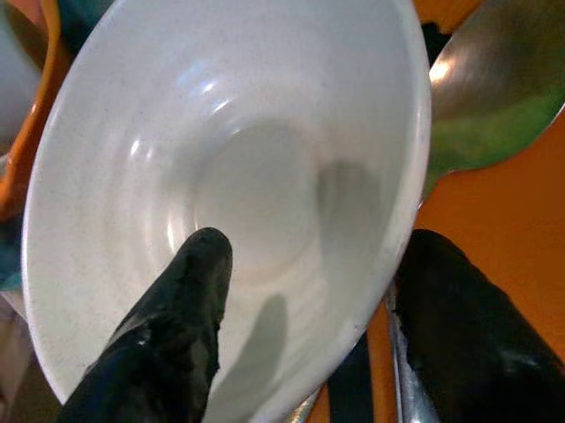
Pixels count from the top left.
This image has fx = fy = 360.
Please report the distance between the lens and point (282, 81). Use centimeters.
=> 14.2 centimeters
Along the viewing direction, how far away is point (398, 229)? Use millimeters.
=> 71 millimeters
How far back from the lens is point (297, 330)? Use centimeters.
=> 11.2 centimeters
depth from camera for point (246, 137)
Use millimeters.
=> 154 millimeters
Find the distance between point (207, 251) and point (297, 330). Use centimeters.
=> 4.4 centimeters
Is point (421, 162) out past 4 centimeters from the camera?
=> Yes
